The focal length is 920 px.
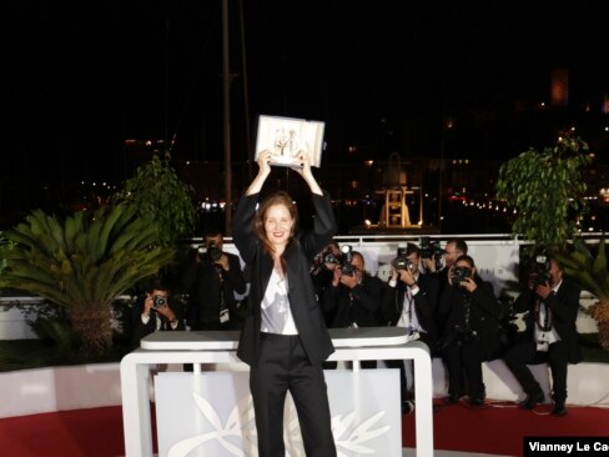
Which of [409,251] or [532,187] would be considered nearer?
[409,251]

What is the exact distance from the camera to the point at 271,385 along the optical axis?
4.24 m

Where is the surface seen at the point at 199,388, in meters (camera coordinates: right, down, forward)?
(-0.55, 0.83, 4.77)

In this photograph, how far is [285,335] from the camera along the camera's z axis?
4.26 m

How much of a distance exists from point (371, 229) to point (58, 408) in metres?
12.0

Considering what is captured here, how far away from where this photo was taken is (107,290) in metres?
9.16

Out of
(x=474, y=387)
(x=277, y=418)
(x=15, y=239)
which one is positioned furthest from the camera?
(x=15, y=239)

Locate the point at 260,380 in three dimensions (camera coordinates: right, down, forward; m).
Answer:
(-0.20, 0.70, 4.24)

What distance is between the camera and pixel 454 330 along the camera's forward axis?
7834mm

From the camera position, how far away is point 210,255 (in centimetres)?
911

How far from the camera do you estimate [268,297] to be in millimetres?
4322

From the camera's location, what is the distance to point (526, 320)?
8.01 meters

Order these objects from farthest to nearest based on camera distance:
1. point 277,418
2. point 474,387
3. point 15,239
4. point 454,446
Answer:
point 15,239 > point 474,387 > point 454,446 > point 277,418

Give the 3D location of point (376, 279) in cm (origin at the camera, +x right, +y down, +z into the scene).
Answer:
(63, 45, 820)

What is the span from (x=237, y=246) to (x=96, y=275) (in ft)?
16.2

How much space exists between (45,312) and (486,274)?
510 centimetres

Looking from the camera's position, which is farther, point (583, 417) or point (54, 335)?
point (54, 335)

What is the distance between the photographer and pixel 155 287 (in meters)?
8.04

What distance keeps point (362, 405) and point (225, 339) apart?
30.5 inches

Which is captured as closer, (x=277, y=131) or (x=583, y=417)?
(x=277, y=131)

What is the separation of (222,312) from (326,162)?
93.9 ft

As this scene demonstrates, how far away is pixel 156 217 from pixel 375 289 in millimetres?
4855

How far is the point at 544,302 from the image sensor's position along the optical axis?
7658 mm
